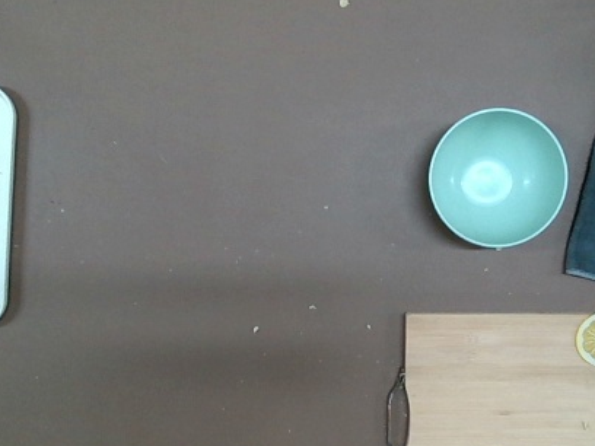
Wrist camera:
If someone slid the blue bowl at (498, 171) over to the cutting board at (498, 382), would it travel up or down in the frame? down
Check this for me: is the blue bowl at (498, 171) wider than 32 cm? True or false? false
